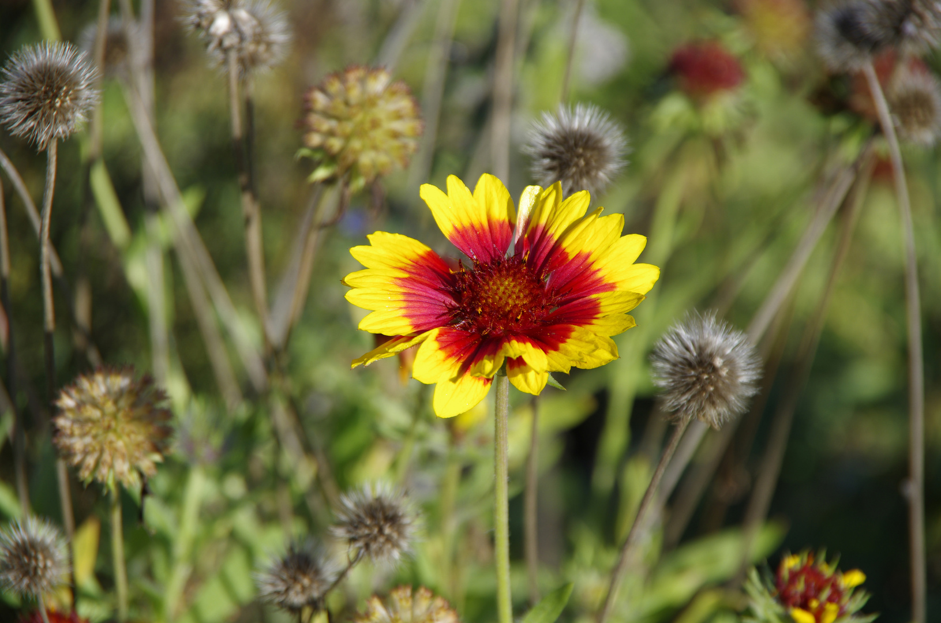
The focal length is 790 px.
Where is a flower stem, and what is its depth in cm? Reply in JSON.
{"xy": [248, 199], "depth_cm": 18.6}
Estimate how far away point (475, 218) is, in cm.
16.8
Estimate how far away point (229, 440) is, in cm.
22.2
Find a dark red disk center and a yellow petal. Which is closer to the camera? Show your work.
Dark red disk center: pixel (499, 297), depth ≈ 16.5 cm
Yellow petal: pixel (390, 348), depth ≈ 14.5 cm
Comparison: 14.5 < 16.5
Answer: yellow petal
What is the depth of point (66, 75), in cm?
15.3
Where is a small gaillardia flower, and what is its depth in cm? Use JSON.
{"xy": [502, 290], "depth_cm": 16.6}
